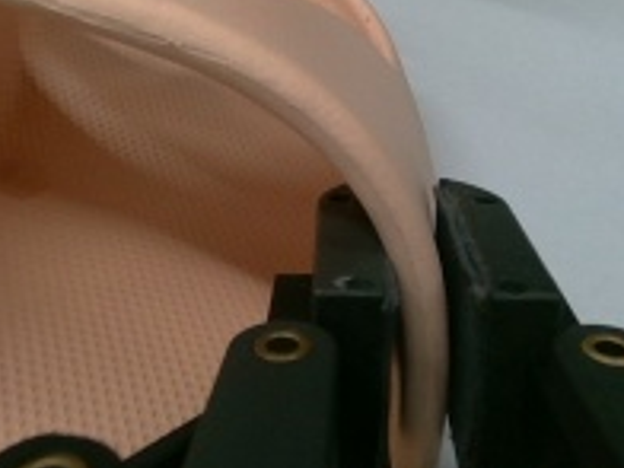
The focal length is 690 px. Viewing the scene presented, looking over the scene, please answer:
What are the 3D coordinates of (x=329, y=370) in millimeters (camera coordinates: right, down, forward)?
(2, 13, 66)

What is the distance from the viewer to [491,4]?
0.24 meters

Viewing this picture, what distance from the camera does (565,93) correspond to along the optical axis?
0.669 ft

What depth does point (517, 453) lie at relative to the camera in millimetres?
75

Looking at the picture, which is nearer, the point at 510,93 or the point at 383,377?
the point at 383,377

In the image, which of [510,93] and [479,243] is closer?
[479,243]

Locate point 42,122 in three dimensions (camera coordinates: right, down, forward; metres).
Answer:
(-0.058, -0.024, 0.149)

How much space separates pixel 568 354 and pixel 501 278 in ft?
0.04

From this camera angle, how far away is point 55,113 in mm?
150

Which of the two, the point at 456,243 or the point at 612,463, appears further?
the point at 456,243

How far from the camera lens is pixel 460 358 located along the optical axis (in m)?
0.08

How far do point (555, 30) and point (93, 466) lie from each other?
0.704ft

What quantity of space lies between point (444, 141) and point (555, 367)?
12.8 cm

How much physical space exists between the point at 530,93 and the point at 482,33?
0.03m

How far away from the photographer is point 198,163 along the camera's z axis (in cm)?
15.5

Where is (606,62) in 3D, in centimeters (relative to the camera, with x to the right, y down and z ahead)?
(9.5, -5.5, 21.5)

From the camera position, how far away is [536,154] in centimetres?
18.6

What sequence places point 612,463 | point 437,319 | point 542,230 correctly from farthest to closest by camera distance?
point 542,230, point 437,319, point 612,463

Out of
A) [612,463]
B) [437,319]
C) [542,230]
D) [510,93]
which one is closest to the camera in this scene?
[612,463]

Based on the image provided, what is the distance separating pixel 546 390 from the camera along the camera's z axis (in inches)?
2.72

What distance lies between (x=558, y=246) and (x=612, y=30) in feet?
0.35

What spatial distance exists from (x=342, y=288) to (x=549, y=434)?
26 millimetres

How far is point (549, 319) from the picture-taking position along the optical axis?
7.1 centimetres
